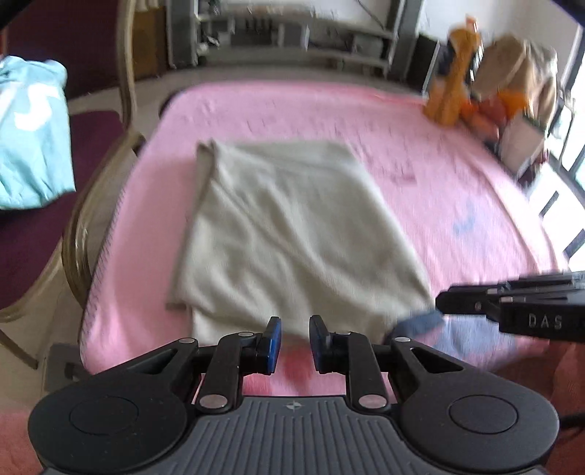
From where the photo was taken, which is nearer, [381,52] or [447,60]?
[447,60]

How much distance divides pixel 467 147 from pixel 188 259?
1.935ft

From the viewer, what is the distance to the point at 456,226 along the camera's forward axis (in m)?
0.302

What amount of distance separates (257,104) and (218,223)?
34.2cm

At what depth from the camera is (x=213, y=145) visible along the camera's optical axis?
0.975ft

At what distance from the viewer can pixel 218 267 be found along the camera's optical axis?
19.8 cm

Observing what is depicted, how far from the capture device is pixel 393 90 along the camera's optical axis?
1838 millimetres

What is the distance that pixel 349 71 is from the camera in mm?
1991

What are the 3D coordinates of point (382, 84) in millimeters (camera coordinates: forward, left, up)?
(1887, -745, 1475)

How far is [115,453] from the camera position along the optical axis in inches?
1.46

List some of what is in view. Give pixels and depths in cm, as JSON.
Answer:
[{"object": "pink blanket", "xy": [421, 147], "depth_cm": 42.5}, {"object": "cream-coloured garment", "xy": [292, 226], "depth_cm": 22.7}, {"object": "orange plush toy", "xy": [453, 72], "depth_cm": 41.6}]

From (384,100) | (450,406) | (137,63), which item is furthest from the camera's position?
(137,63)

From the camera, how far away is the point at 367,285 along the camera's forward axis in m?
0.212

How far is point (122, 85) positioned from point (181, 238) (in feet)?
1.191

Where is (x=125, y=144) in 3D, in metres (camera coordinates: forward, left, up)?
(0.323, 0.252, 0.170)

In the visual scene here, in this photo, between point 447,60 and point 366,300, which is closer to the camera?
point 366,300

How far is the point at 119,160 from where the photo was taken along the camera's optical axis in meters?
0.304

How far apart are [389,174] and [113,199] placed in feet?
1.196
